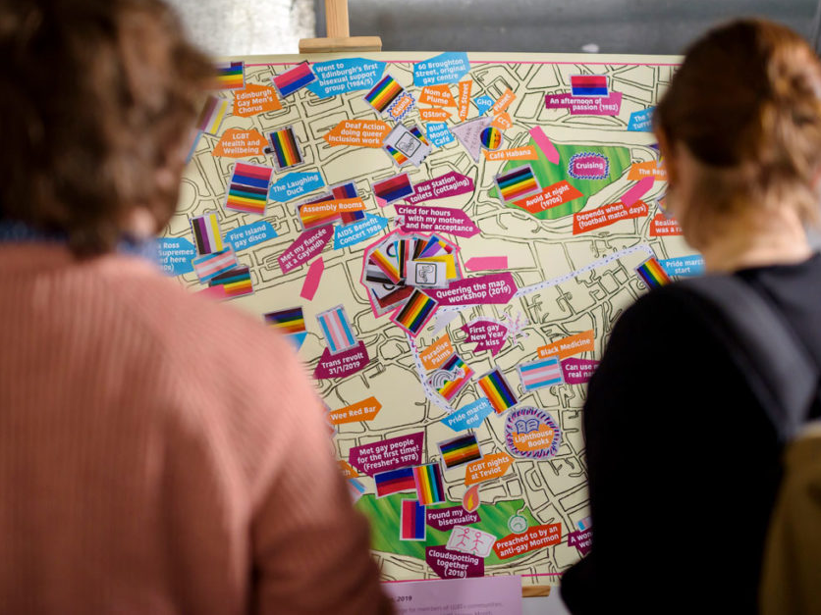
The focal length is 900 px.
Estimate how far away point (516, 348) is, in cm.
150.2
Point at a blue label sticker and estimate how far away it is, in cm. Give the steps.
Pixel: (345, 76)
Opposite edges: (306, 85), (383, 69)
Size in the image = sqrt((383 - 306)**2 + (85 - 69)**2) = 79 px
Actual size ~ 13.0 cm
Depth = focal length * actual size / size in the image = 900 * 13.0 / 79 = 148.1 cm
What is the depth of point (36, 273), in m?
0.721
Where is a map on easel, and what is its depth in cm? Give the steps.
Pixel: (439, 274)
Opposite edges: (366, 57), (539, 583)
Size in the image = sqrt((539 - 366)**2 + (583 - 57)**2) = 554 px
Actual size ~ 91.9 cm
Depth = focal length * actual size / size in the image = 900 * 91.9 / 554 = 149.3 cm
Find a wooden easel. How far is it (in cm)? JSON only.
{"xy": [364, 44], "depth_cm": 148.3}
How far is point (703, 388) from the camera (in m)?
0.828
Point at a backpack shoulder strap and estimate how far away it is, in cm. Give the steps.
Pixel: (758, 347)
Opposite edges: (708, 275), (804, 419)
Size in the image = sqrt((804 - 708)**2 + (419 - 275)**2) = 173 px
Actual size ~ 15.9 cm
Depth = focal length * actual size / size in the image = 900 * 15.9 / 173 = 82.7 cm
